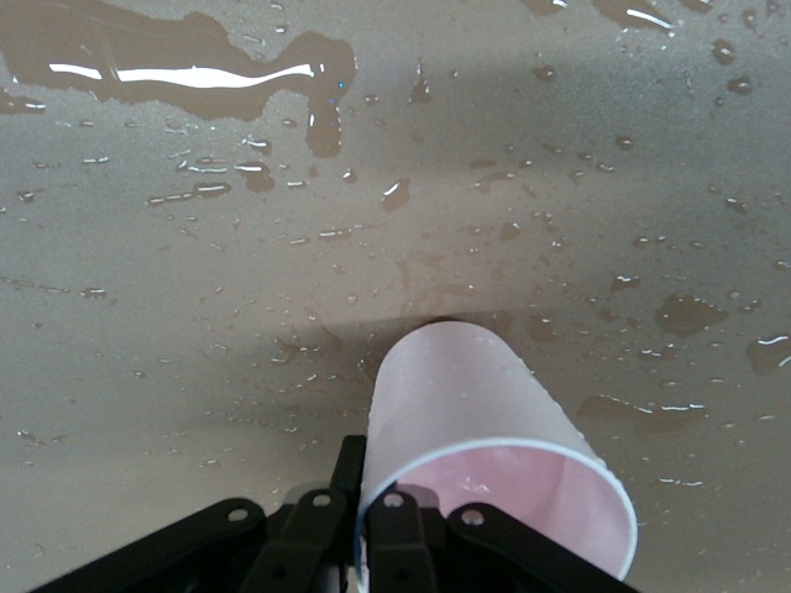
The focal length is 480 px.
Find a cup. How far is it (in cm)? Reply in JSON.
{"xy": [465, 426], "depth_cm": 12.0}
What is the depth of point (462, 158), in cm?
16.8
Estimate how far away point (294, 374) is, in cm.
20.2
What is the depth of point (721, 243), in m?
0.179
